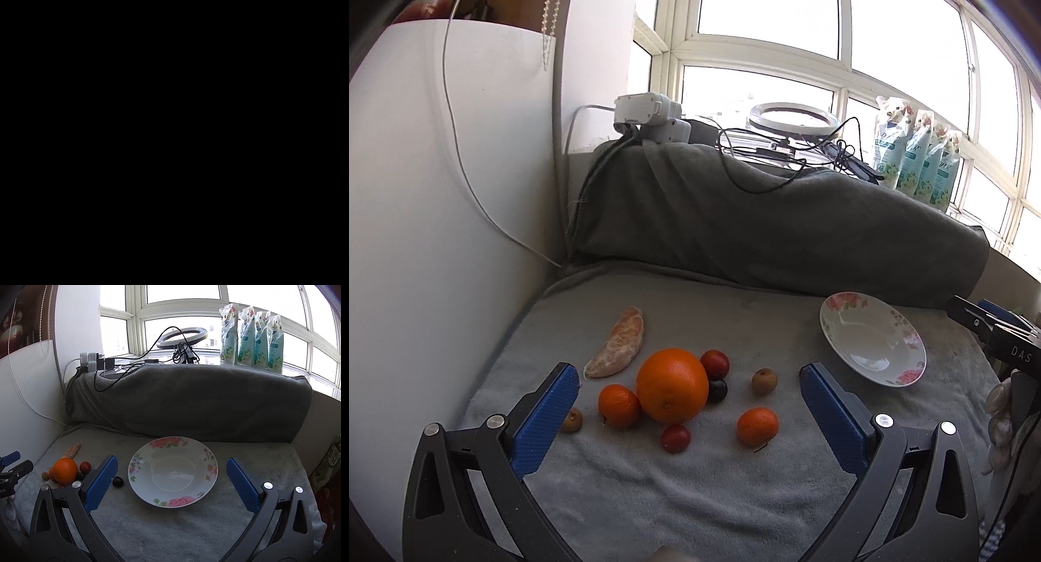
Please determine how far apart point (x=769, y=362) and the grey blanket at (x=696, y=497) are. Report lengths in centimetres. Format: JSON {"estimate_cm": 17.6}
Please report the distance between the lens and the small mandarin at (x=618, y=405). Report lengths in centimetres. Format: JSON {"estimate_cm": 20.2}
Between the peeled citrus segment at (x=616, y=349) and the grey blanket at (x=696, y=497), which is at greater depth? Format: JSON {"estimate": "peeled citrus segment"}
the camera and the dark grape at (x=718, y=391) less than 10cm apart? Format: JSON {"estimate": false}
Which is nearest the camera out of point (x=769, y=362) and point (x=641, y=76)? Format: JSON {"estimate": "point (x=769, y=362)"}
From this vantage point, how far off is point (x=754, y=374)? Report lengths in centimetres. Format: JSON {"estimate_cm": 27.7}
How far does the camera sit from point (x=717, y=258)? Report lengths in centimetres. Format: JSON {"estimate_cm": 39.1}
